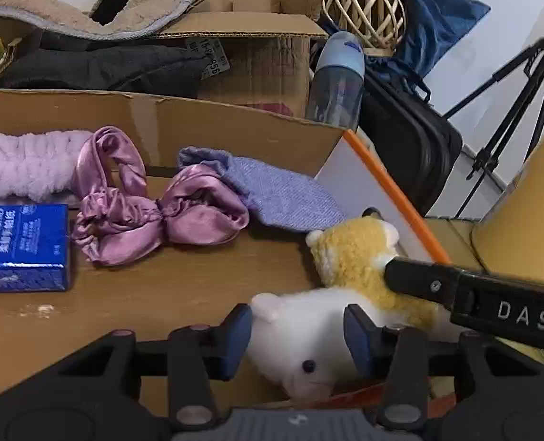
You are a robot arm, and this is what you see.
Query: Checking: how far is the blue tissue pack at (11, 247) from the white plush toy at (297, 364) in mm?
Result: My estimate is 165 mm.
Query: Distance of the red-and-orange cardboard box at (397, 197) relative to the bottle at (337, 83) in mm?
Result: Around 242 mm.
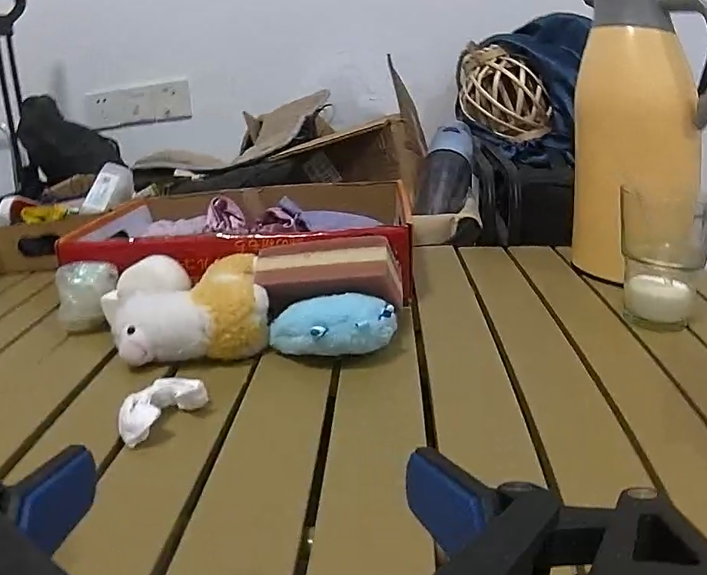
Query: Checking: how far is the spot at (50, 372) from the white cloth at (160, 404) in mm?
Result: My estimate is 124 mm.
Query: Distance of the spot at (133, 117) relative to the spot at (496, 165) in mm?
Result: Around 858 mm.
